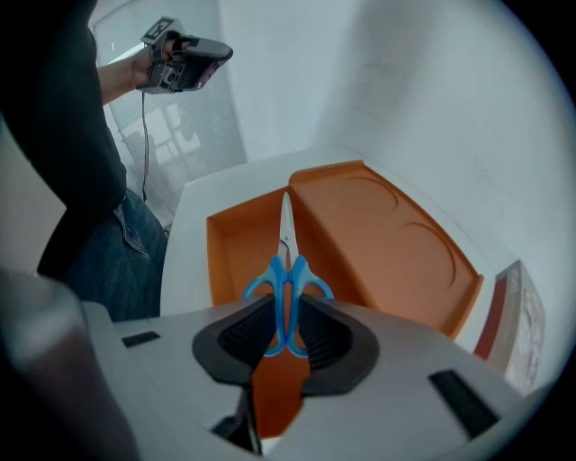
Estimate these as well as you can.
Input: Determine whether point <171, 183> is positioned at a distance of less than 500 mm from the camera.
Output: Nope.
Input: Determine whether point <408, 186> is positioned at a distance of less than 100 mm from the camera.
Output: Nope.
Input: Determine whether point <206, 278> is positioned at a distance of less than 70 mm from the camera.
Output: Nope.
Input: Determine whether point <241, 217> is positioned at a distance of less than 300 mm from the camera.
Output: Yep.
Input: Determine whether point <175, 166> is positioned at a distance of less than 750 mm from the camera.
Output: Nope.
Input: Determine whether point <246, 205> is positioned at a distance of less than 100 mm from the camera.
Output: Nope.
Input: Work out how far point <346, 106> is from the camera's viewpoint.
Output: Maybe 376 mm.
